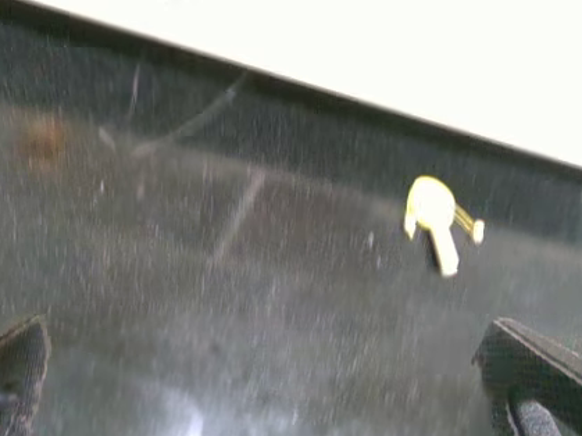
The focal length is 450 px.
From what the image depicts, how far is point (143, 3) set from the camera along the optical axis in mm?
383

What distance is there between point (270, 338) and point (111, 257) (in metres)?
0.146

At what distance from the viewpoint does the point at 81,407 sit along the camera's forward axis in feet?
0.952

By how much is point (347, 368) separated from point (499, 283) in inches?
8.66

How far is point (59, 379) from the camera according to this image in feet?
0.964

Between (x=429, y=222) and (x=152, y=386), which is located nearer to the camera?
(x=152, y=386)

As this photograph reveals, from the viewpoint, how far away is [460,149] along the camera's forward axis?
595 millimetres

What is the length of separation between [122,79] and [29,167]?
0.459ft

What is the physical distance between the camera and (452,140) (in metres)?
0.596

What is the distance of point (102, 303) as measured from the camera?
0.332 m

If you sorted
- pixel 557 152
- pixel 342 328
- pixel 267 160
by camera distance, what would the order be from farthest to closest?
pixel 557 152
pixel 267 160
pixel 342 328

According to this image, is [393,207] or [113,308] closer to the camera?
[113,308]

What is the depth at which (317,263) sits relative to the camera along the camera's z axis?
1.411 feet

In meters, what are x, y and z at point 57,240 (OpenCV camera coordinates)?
(-0.188, 0.019, 0.344)

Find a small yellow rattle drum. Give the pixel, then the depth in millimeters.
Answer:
(435, 215), 517 millimeters

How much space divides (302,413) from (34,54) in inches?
16.43

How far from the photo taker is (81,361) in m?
0.305

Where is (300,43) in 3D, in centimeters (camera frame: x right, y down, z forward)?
(0.8, -16.3, 42.0)
